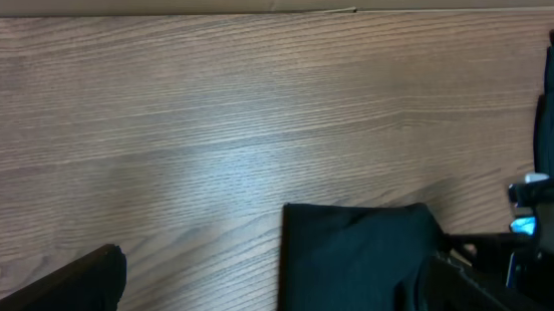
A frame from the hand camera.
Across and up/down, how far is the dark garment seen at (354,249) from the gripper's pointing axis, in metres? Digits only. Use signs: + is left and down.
(-0.096, 0.216)
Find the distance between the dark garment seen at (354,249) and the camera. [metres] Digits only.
0.401
